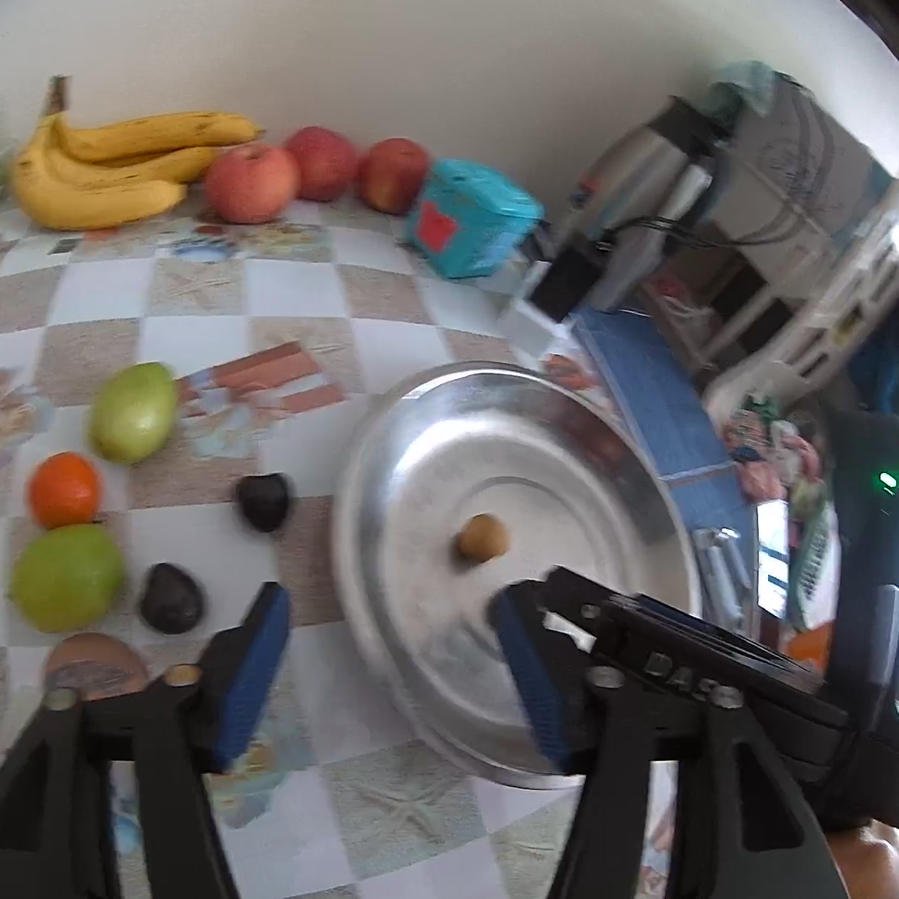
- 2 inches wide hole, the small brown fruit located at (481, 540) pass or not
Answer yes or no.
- Yes.
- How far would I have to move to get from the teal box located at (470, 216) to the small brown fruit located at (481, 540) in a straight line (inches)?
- Straight-line distance, the teal box located at (470, 216) to the small brown fruit located at (481, 540): 9.3 inches.
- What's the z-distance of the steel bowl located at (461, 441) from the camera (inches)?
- From where the picture was taken, the steel bowl located at (461, 441) is about 9.8 inches away.
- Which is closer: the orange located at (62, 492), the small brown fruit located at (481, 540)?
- In the depth comparison of the orange located at (62, 492) and the small brown fruit located at (481, 540), the closer one is the orange.
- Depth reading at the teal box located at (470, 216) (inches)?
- From the lens, the teal box located at (470, 216) is about 11.1 inches away.
